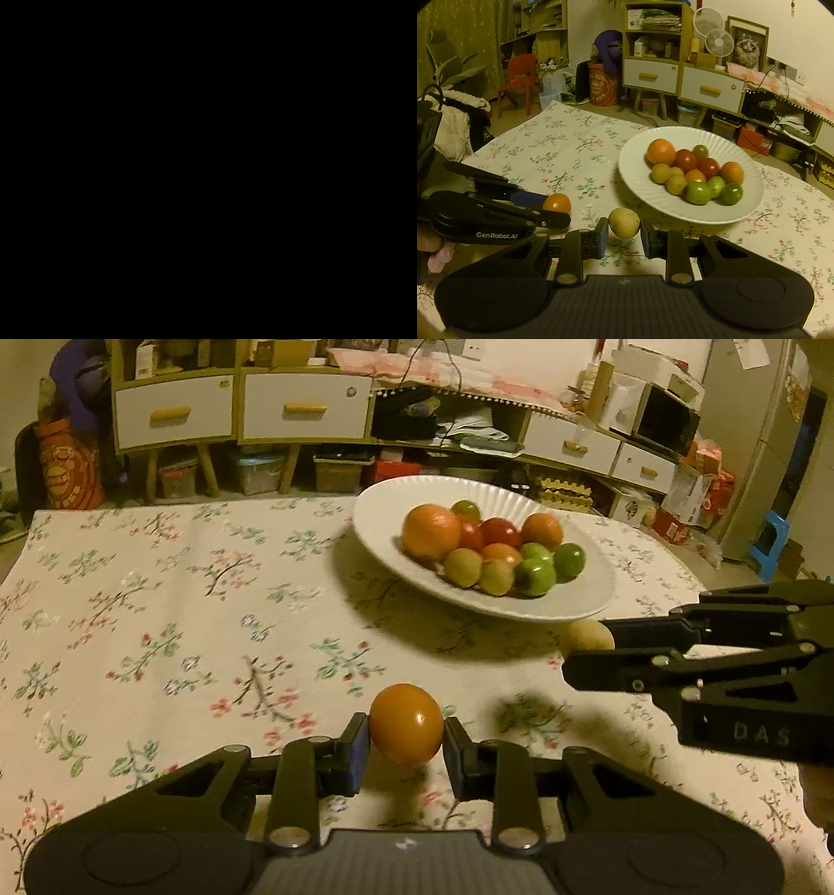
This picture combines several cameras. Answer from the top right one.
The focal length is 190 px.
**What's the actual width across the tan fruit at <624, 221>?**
2.5 cm

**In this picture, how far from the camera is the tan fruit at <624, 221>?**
13.7 cm

